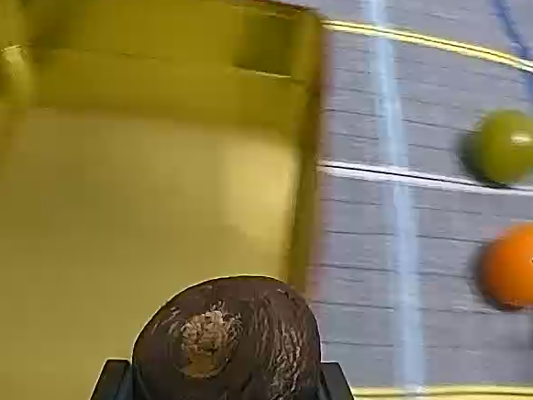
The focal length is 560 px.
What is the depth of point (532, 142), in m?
0.237
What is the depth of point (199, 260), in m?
0.226
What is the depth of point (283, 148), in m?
0.262
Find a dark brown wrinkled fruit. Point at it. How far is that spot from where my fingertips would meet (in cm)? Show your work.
Where the fingertips would meet: pixel (217, 375), depth ~ 13.1 cm
Dark brown wrinkled fruit: pixel (225, 360), depth ~ 10.6 cm
Ahead = object depth - fingertip depth = 10.6 - 13.1 = -2.5 cm
Right of the fingertips ~ 0.1 cm
Down from the fingertips ~ -1.0 cm
Distance = sqrt(ahead**2 + right**2 + down**2) = sqrt((-2.5)**2 + 0.1**2 + (-1.0)**2) = 2.7 cm
